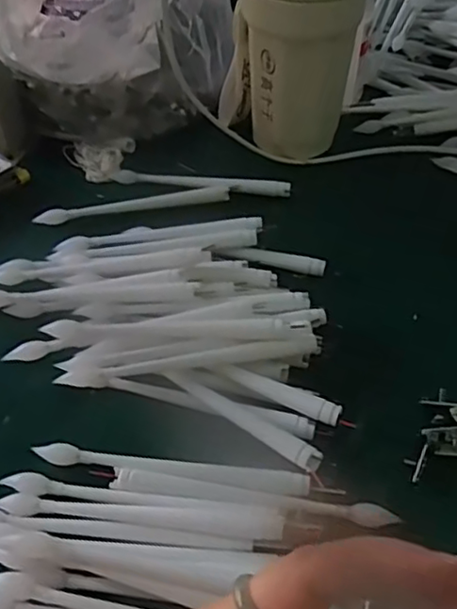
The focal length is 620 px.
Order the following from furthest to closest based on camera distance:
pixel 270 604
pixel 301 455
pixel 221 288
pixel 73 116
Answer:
pixel 73 116
pixel 221 288
pixel 301 455
pixel 270 604

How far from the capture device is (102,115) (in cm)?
51.5

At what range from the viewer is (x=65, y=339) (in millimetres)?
369

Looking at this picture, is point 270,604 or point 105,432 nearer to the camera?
point 270,604

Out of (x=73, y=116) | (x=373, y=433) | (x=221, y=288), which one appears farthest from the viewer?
(x=73, y=116)

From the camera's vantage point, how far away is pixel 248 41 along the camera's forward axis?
463mm

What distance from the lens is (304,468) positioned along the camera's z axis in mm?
313

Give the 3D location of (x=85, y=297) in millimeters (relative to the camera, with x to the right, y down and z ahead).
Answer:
(-89, -5, 389)

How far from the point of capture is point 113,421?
14.13 inches

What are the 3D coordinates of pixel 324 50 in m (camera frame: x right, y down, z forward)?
(0.071, -0.187, 0.448)

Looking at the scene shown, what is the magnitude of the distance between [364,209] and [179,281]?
267mm

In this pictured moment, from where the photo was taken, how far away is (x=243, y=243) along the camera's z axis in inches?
16.73

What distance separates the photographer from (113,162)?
0.497 m

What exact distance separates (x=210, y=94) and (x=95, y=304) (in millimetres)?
243

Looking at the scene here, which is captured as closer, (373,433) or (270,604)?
(270,604)

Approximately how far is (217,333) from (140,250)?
101 mm

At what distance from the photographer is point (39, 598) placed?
28.0 centimetres

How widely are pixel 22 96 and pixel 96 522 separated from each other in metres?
0.351

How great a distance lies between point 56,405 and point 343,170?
0.355m

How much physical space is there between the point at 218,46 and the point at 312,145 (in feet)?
0.375

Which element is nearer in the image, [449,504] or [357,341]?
[449,504]

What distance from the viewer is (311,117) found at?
486 mm

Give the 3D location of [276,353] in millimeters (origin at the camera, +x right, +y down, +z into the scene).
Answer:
(28, 28, 358)
